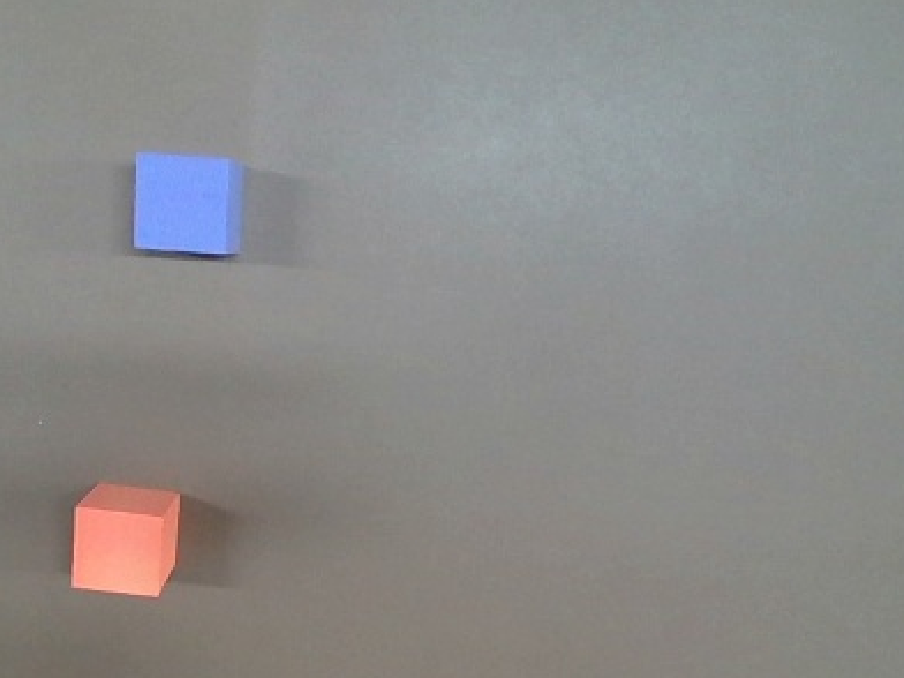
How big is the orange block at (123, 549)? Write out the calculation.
Real span ≈ 7.5 cm
Endpoints: (119, 591), (130, 488)
Span in the image = √((130 − 119)² + (591 − 488)²) = 104 px
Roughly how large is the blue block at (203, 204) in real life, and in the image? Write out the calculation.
Real span ≈ 6.6 cm
Endpoints: (136, 201), (240, 207)
Span in the image = √((240 − 136)² + (207 − 201)²) = 104 px
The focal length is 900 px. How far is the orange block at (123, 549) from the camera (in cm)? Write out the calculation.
Depth = focal length × real span ÷ span in the image = 900 × 7.5 ÷ 104 = 64.9 cm
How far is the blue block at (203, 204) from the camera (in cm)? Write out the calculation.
Depth = focal length × real span ÷ span in the image = 900 × 6.6 ÷ 104 = 57.1 cm
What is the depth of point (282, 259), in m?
0.636
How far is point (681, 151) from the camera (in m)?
0.608
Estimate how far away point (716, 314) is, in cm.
63.2
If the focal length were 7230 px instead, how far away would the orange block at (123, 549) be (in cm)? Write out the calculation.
Depth = focal length × real span ÷ span in the image = 7230 × 7.5 ÷ 104 = 521.4 cm
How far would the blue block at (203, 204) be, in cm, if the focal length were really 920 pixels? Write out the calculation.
Depth = focal length × real span ÷ span in the image = 920 × 6.6 ÷ 104 = 58.4 cm
